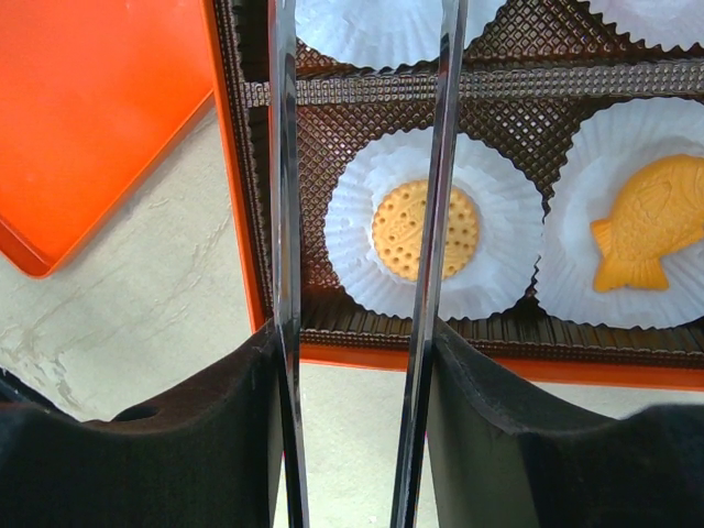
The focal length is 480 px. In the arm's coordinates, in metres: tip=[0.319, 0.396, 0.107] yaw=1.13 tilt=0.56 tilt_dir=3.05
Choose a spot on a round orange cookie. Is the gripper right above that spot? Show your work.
Round orange cookie: at (395, 224)
Spot straight below the gripper: (392, 244)
Gap right in the picture: about 0.001 m
Gap up in the picture: about 0.009 m
Picture right, in the arm's axes = (cos(yaw), sin(yaw)) = (cos(1.13), sin(1.13)) = (0.427, 0.904)
Picture up, in the arm's axes = (-sin(yaw), cos(yaw)) = (-0.904, 0.427)
Move = gap right * picture right + gap up * picture up = 0.001 * (0.427, 0.904) + 0.009 * (-0.904, 0.427) = (-0.008, 0.005) m
Target = tip + move = (0.319, 0.396) + (-0.008, 0.005) = (0.311, 0.401) m
Length of the move = sqrt((-0.008)^2 + 0.005^2) = 0.009 m
Lined up (within 0.02 m)? 0.009 < 0.02, so yes
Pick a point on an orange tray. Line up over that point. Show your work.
Orange tray: at (48, 94)
Spot straight below the gripper: (392, 244)
Gap right in the picture: about -0.176 m
Gap up in the picture: about 0.066 m
Picture right, in the arm's axes = (cos(yaw), sin(yaw)) = (cos(1.13), sin(1.13)) = (0.427, 0.904)
Picture up, in the arm's axes = (-sin(yaw), cos(yaw)) = (-0.904, 0.427)
Move = gap right * picture right + gap up * picture up = -0.176 * (0.427, 0.904) + 0.066 * (-0.904, 0.427) = (-0.135, -0.131) m
Target = tip + move = (0.319, 0.396) + (-0.135, -0.131) = (0.184, 0.265) m
Length of the move = sqrt((-0.135)^2 + (-0.131)^2) = 0.188 m
Lined up already (within 0.02 m)? 0.188 >= 0.02, so no
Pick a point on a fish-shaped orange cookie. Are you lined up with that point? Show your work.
Fish-shaped orange cookie: at (671, 197)
Spot straight below the gripper: (392, 244)
Gap right in the picture: about 0.109 m
Gap up in the picture: about 0.028 m
Picture right, in the arm's axes = (cos(yaw), sin(yaw)) = (cos(1.13), sin(1.13)) = (0.427, 0.904)
Picture up, in the arm's axes = (-sin(yaw), cos(yaw)) = (-0.904, 0.427)
Move = gap right * picture right + gap up * picture up = 0.109 * (0.427, 0.904) + 0.028 * (-0.904, 0.427) = (0.021, 0.110) m
Target = tip + move = (0.319, 0.396) + (0.021, 0.110) = (0.340, 0.506) m
Length of the move = sqrt(0.021^2 + 0.110^2) = 0.112 m
Lined up (within 0.02 m)? 0.112 >= 0.02, so no
